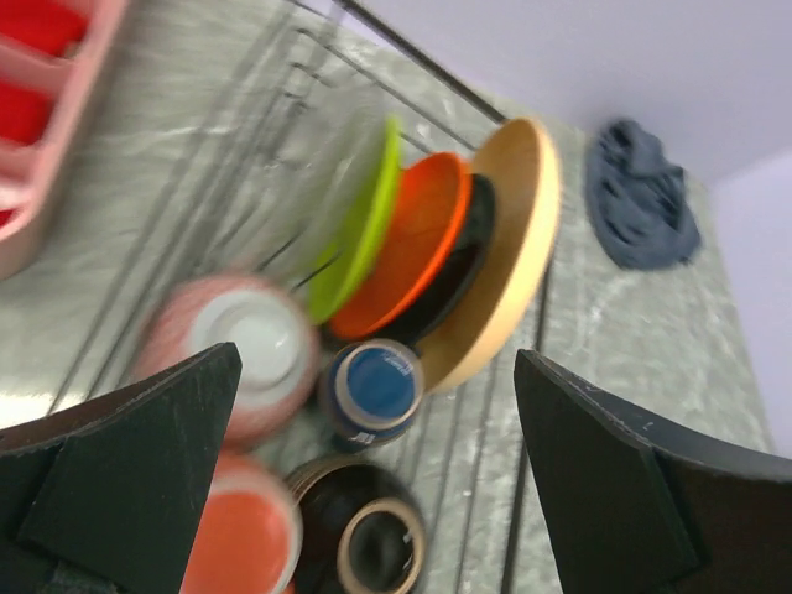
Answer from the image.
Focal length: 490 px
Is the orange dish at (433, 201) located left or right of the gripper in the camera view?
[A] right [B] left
A
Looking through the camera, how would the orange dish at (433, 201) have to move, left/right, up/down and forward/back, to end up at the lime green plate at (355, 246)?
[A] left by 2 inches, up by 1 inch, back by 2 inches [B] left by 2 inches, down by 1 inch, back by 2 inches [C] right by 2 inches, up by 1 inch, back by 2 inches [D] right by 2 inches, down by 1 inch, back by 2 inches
B
